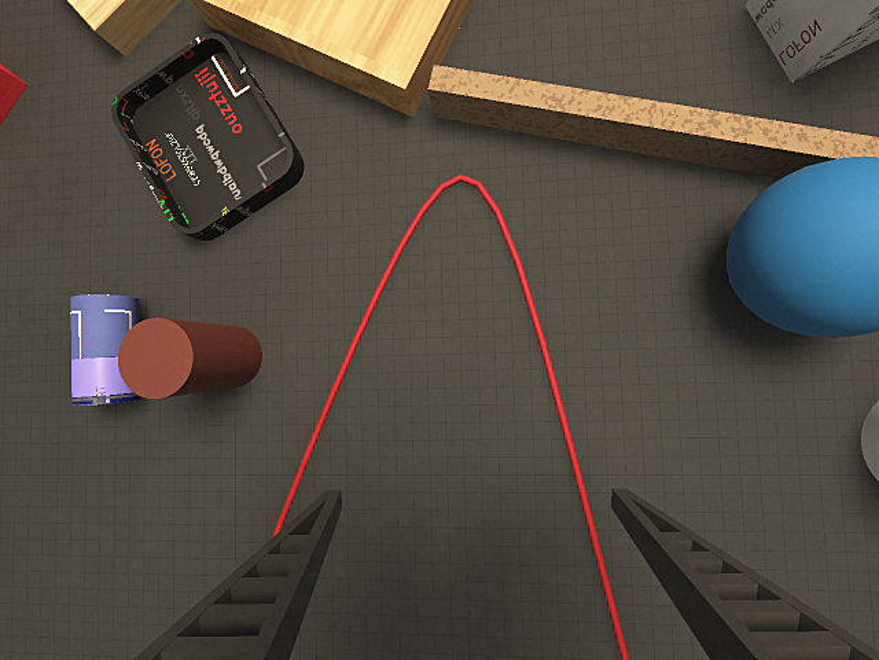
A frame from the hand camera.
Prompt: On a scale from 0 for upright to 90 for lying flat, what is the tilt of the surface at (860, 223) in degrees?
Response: 67 deg

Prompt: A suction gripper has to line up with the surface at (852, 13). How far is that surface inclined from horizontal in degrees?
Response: 90 deg

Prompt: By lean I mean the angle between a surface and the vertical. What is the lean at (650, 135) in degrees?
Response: 0 deg

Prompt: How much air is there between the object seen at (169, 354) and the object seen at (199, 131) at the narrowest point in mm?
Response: 45 millimeters

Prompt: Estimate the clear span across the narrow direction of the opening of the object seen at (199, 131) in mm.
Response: 64 millimeters

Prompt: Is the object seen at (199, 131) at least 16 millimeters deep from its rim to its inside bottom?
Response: no

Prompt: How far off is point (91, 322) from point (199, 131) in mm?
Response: 107 millimeters

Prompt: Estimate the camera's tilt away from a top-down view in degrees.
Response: 6 deg

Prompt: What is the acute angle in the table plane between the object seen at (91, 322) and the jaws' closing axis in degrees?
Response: 87 deg

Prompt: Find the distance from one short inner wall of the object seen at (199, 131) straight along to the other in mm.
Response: 79 millimeters

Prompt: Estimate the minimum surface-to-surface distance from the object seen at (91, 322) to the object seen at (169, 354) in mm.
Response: 27 millimeters

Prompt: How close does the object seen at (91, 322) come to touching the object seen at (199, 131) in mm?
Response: 39 millimeters

